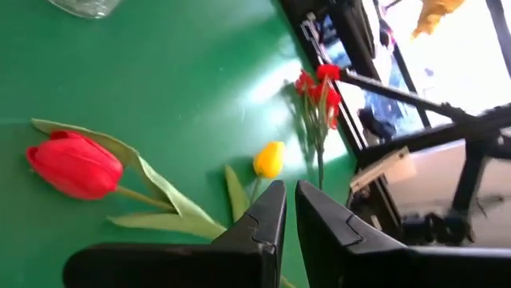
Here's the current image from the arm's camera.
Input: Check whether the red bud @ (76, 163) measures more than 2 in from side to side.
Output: No.
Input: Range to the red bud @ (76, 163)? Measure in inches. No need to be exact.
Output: 6 in.
